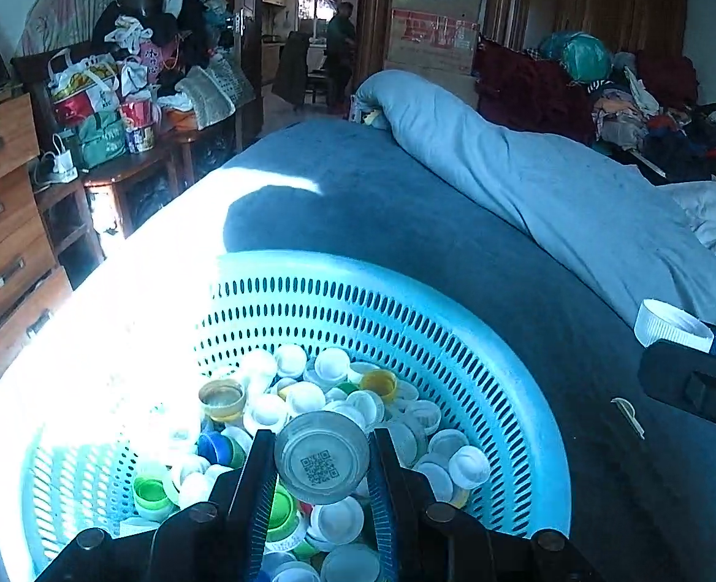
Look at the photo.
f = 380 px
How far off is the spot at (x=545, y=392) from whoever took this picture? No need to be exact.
about 15 inches
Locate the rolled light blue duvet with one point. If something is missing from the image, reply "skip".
(x=561, y=195)
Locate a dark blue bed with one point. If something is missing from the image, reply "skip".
(x=439, y=219)
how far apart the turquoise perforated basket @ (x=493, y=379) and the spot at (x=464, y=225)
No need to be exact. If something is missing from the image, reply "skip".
about 20 inches
